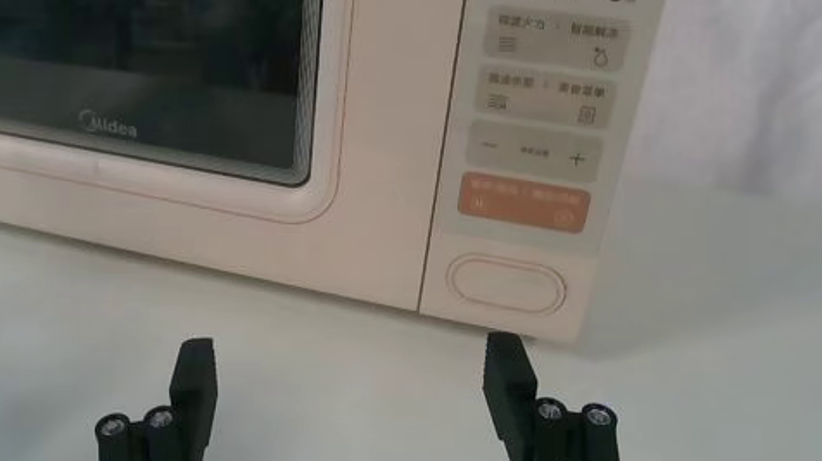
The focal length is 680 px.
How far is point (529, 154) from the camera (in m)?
0.31
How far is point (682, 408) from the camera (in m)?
0.33
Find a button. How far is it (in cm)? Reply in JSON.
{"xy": [513, 285], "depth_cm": 33.6}
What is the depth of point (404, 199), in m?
0.34
